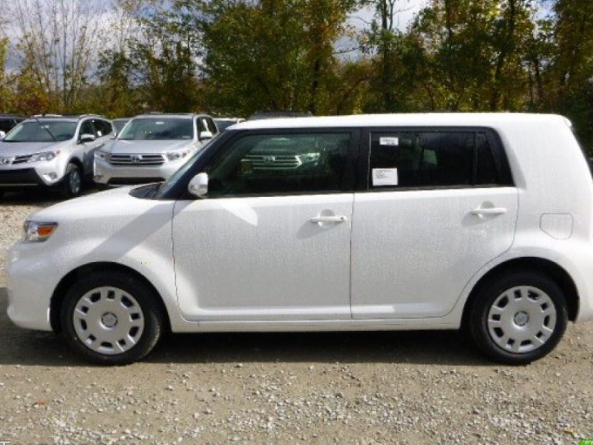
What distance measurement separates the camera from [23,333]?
4.84m

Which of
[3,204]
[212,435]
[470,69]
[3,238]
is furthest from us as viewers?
[470,69]

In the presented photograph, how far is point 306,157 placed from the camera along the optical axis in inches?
161

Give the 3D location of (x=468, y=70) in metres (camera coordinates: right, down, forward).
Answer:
(4.89, -4.32, 16.37)

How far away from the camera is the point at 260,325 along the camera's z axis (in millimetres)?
4082

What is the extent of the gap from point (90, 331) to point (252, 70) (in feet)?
56.7

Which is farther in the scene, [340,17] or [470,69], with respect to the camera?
[340,17]

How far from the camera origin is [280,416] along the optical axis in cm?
347

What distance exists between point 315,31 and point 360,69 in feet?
6.96

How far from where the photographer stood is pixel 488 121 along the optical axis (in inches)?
159

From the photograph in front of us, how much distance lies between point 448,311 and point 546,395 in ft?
2.65

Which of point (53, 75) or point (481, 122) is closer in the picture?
point (481, 122)

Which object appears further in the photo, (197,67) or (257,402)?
(197,67)

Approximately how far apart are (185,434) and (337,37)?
18792 mm

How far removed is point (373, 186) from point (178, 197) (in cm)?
135

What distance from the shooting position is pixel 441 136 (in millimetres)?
4047

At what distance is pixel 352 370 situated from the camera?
4071 millimetres

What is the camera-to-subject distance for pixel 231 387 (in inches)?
152

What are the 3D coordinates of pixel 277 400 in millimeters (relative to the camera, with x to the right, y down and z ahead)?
(-119, 1117, 3666)

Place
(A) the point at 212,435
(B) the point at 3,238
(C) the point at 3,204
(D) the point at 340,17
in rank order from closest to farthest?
(A) the point at 212,435 → (B) the point at 3,238 → (C) the point at 3,204 → (D) the point at 340,17

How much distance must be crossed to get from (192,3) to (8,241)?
16.1 m

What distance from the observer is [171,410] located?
3560mm

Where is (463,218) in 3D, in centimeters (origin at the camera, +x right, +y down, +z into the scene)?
(114, -3, 392)
